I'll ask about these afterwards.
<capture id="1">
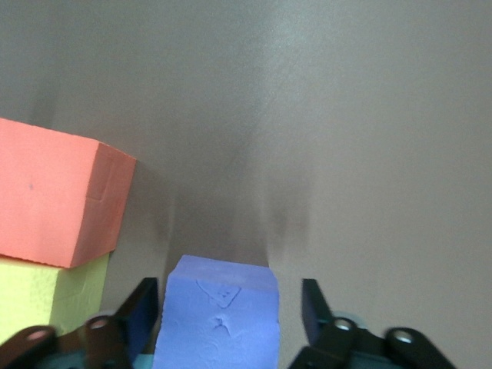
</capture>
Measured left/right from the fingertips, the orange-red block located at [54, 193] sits 0.079 m to the left.
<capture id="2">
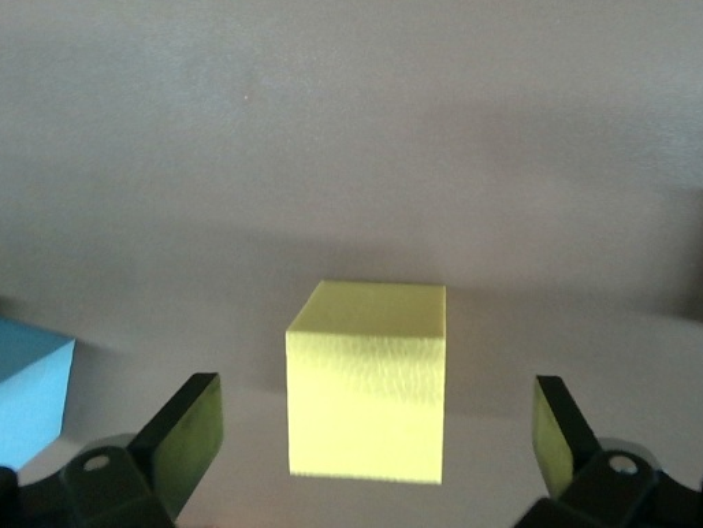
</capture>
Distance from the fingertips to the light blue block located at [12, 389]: 0.185 m.
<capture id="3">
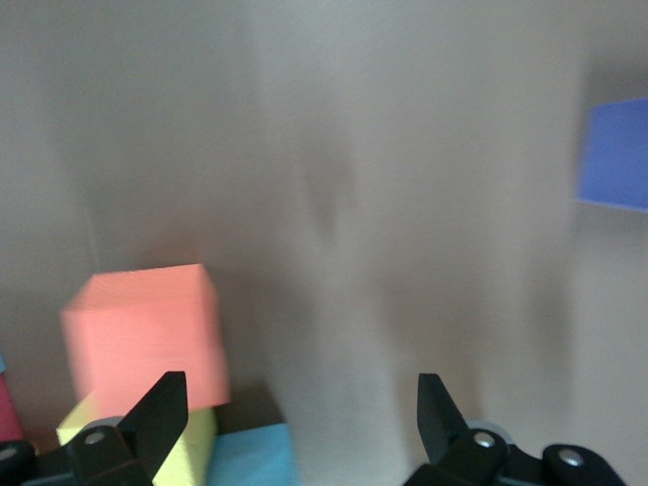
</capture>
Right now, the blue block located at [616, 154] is 0.225 m from the gripper tips.
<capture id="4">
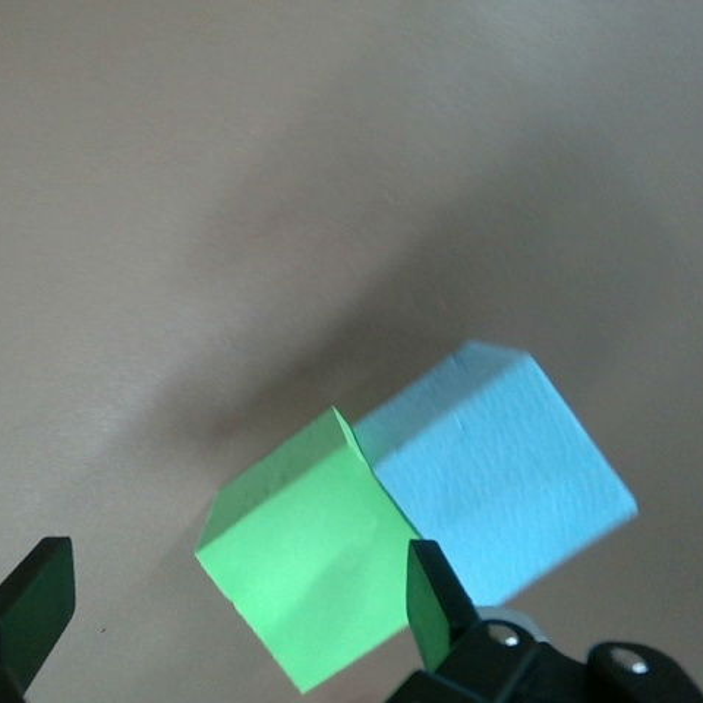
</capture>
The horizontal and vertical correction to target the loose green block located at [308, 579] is 0.021 m to the right and 0.010 m down.
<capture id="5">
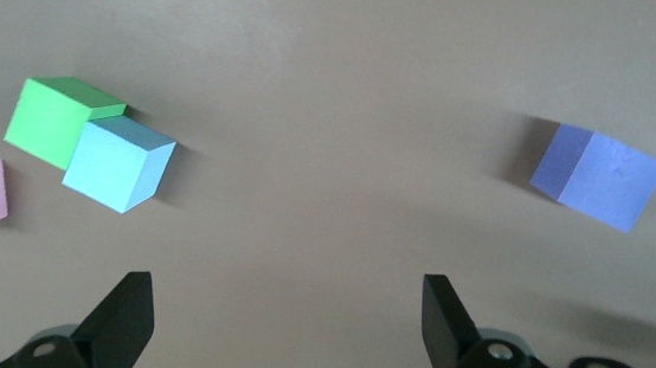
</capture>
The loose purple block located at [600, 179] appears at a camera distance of 0.347 m.
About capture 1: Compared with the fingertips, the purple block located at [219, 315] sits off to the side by 0.003 m to the left.
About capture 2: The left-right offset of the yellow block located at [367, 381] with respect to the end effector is 0.006 m to the left.
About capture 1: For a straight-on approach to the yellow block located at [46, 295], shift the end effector 0.081 m to the left and 0.016 m up.
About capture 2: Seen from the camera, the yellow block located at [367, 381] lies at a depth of 0.202 m.
